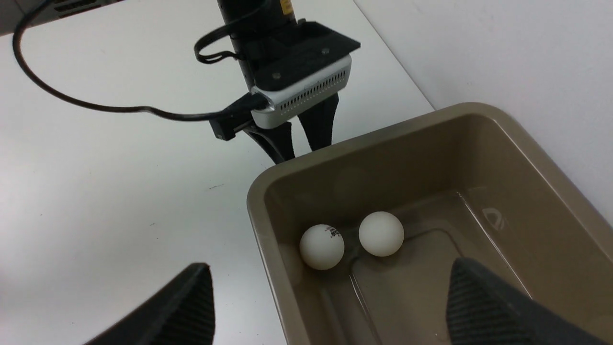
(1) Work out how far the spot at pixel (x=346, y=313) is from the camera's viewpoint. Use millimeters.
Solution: 367 millimeters
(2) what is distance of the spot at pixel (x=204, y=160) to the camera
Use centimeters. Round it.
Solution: 48 centimeters
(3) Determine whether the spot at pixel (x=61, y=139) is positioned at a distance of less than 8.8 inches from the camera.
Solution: Nope
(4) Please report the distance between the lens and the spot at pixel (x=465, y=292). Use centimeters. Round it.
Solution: 11 centimeters
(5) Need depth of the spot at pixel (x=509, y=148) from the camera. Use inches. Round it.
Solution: 14 inches
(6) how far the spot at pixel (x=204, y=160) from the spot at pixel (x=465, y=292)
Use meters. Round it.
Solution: 0.41 meters
